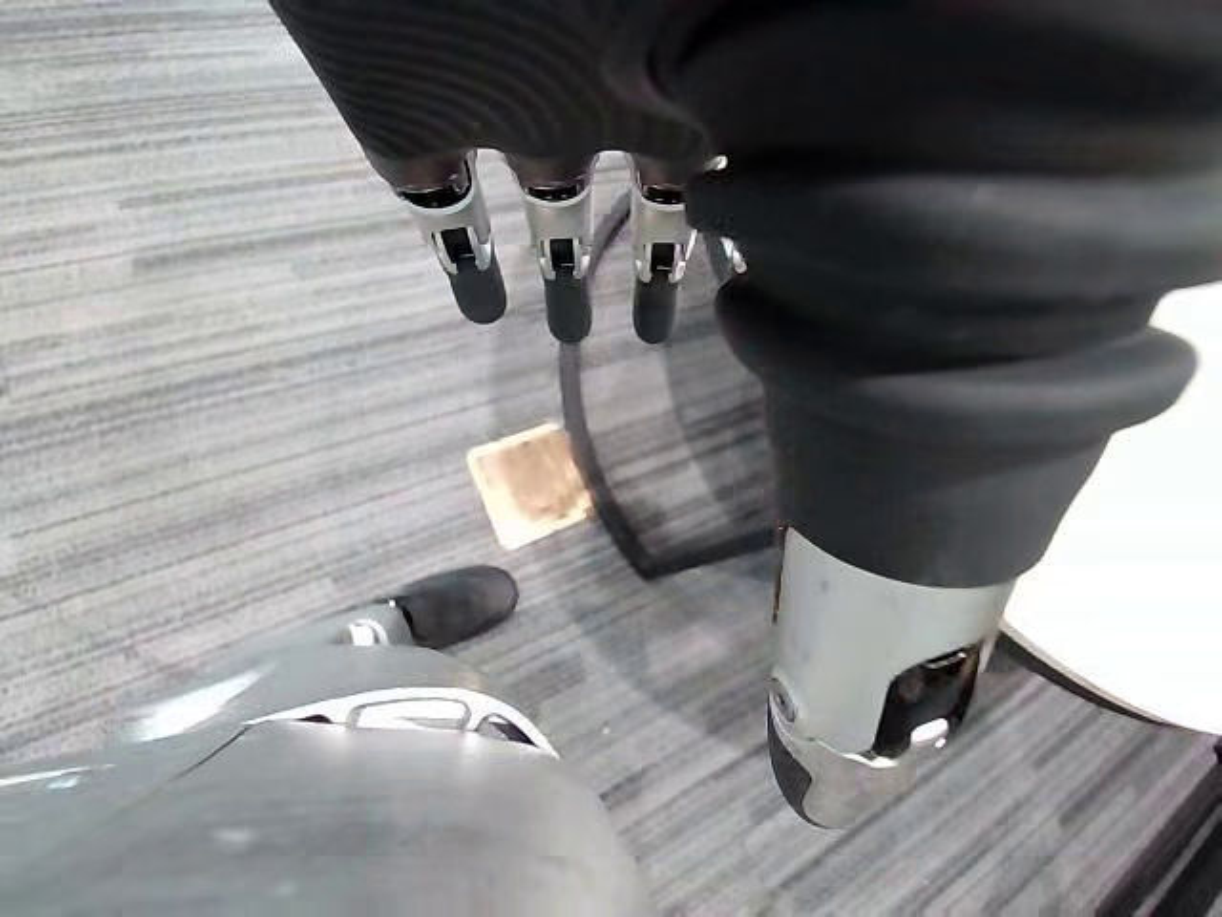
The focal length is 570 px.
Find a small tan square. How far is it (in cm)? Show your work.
Location: (527, 478)
Edges: (511, 435), (549, 533)
Apparent size = √((549 - 511)² + (533 - 435)²) = 105 px
Real size ≈ 10.1 cm
Distance from the camera = focal length · real size / apparent size = 570 · 10.1 / 105 = 54.8 cm
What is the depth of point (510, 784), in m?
0.153
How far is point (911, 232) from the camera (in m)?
0.046
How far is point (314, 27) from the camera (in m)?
0.071
